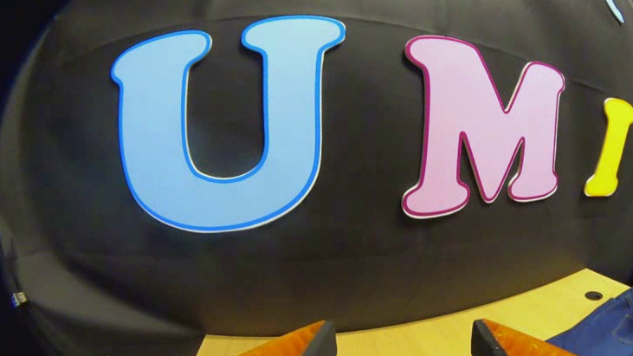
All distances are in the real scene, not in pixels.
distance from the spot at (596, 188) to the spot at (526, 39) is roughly 414mm
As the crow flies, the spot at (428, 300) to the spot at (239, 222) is 371mm.
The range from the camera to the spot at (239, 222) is 370mm.
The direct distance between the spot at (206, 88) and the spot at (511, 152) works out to 454mm.
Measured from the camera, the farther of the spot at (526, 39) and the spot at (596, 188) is the spot at (596, 188).
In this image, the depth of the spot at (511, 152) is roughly 351mm.
